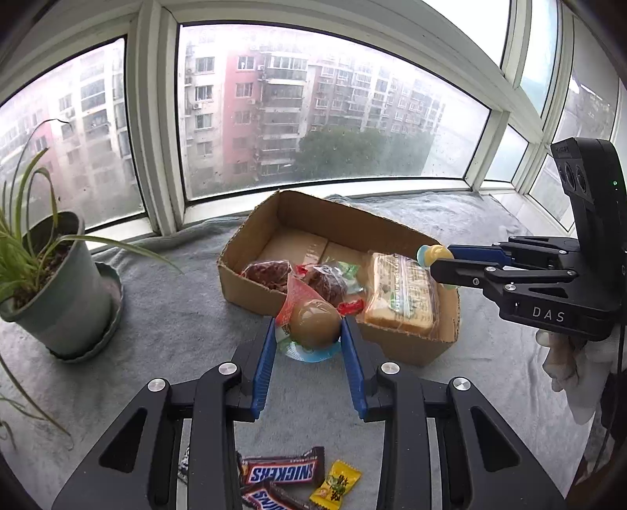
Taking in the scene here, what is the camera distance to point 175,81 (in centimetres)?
20.7

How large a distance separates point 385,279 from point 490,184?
0.910 meters

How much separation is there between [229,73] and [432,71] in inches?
15.65

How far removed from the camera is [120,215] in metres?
0.296

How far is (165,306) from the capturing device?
0.244 meters

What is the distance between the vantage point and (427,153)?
1.723 ft

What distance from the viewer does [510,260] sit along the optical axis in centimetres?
14.1

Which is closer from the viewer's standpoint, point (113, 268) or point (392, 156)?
point (113, 268)

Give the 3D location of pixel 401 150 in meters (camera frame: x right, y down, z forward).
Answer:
(0.210, -0.253, 0.481)

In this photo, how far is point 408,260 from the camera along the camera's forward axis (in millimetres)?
295

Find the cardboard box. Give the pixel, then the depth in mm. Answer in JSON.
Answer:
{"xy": [251, 288], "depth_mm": 220}

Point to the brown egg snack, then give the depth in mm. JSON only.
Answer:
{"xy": [314, 323], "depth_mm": 110}

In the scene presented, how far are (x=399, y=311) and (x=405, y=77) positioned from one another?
0.434 meters

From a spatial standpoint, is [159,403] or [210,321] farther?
[210,321]

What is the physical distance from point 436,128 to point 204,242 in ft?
1.889

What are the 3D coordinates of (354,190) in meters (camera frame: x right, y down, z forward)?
(0.090, -0.141, 0.465)

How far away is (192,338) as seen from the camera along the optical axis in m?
0.225

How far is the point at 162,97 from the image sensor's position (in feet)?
0.630
